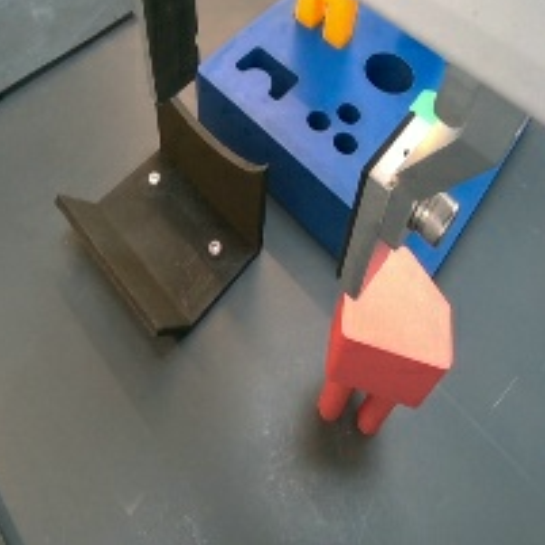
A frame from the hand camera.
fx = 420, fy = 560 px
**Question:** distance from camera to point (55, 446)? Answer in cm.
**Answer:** 26.5 cm

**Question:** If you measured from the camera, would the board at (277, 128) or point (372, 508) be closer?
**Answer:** Point (372, 508)

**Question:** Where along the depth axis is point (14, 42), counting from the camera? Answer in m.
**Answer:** 0.386 m

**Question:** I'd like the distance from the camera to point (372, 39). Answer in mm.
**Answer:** 388 mm

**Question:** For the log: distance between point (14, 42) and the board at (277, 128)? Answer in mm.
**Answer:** 277 mm

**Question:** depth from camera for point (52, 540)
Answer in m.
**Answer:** 0.244 m

